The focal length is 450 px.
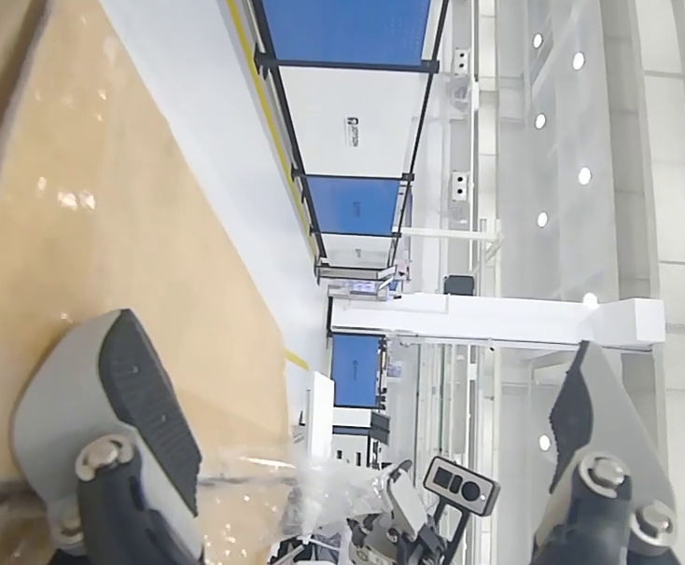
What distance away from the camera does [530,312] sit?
264.10 inches

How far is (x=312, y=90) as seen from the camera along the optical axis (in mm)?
3169

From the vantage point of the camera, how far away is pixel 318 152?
12.607ft

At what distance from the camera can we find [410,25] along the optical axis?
8.483 feet

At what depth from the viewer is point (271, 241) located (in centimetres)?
368.4

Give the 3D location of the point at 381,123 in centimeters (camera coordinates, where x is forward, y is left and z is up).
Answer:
(343.4, -29.3, 118.2)

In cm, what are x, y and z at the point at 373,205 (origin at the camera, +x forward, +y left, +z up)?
(467.2, -33.0, 78.4)

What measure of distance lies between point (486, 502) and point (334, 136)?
138.48 inches

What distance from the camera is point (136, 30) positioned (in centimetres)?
161.7

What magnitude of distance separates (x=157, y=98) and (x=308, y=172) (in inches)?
96.03

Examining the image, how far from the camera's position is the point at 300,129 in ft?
11.754

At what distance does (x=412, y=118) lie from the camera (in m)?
3.341

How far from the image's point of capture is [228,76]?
2.482m

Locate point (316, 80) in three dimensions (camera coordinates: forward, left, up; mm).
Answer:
(3066, 166, 1328)
